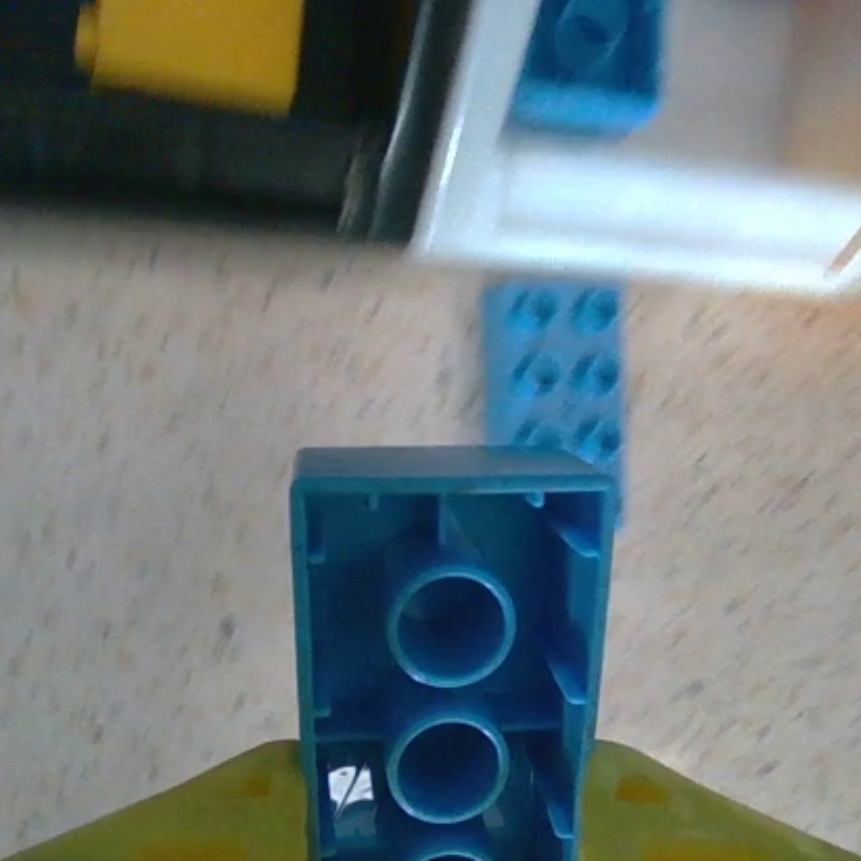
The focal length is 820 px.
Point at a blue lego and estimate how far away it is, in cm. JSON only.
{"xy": [452, 604], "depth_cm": 8.8}
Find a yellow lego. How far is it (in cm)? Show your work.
Pixel: (191, 40)
Endpoints: (78, 56), (299, 56)
Apparent size = 299 - 78 = 221 px
Actual size ≈ 4.4 cm
Depth = focal length * actual size / apparent size = 820 * 4.4 / 221 = 16.3 cm
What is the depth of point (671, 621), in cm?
23.7
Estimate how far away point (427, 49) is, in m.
0.14
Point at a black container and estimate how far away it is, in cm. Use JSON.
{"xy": [76, 149], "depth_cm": 15.2}
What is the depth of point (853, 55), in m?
0.20
